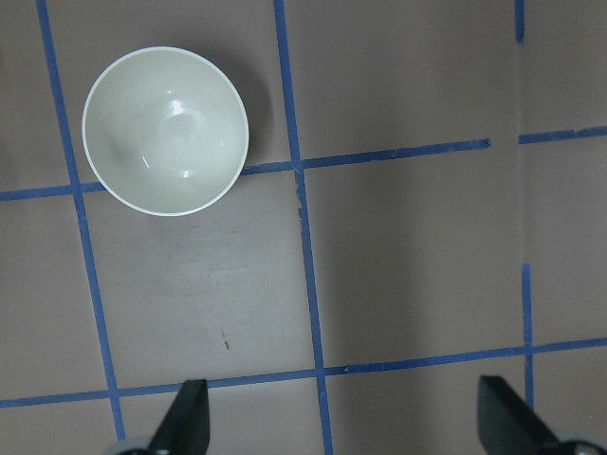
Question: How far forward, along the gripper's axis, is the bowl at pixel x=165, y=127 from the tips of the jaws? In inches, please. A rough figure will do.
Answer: 13

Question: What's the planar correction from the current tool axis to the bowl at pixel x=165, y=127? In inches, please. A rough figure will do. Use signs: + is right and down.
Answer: -6, -5

